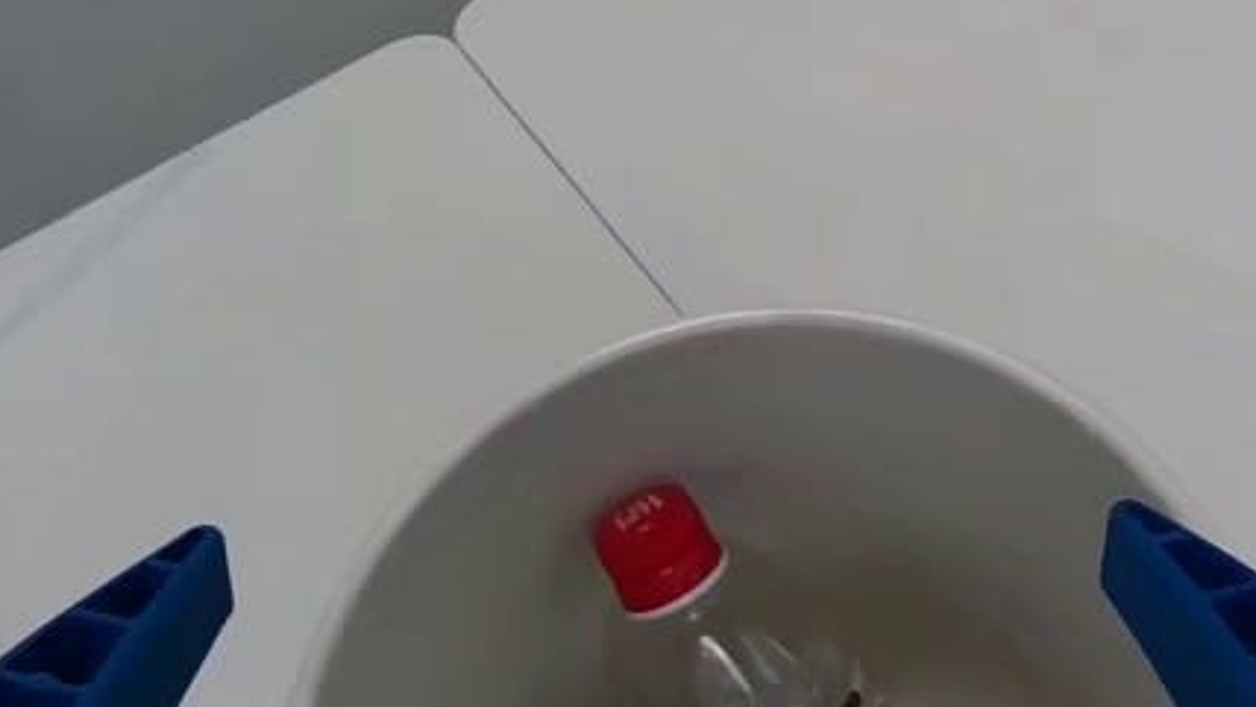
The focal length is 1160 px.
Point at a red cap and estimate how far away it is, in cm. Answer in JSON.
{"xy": [658, 544], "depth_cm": 31.5}
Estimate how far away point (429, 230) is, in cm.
67.5
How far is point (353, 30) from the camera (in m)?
1.716
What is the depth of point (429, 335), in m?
0.624
